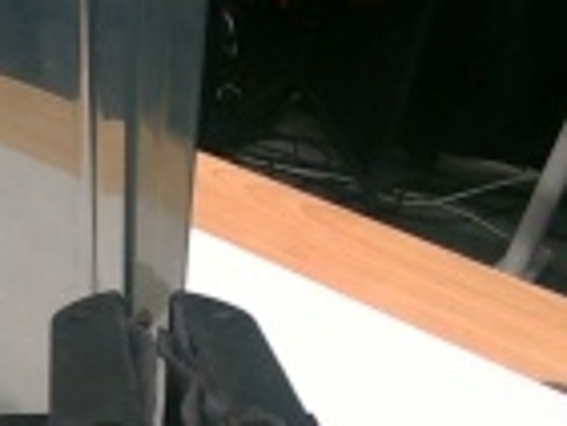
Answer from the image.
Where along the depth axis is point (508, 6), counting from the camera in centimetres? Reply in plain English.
Somewhere near 168.2 cm.

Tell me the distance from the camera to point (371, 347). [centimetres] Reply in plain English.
That's 30.2 cm.

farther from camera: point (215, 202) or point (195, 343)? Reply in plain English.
Point (215, 202) is farther.

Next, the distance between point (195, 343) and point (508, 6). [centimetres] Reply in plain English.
Looks like 167.3 cm.

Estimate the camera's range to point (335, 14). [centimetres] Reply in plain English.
Looks like 182.5 cm.

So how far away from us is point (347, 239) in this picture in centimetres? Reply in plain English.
It's roughly 40.5 cm from the lens.

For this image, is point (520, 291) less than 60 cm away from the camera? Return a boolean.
True

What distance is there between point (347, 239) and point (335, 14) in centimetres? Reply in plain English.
Estimated: 147.5 cm.

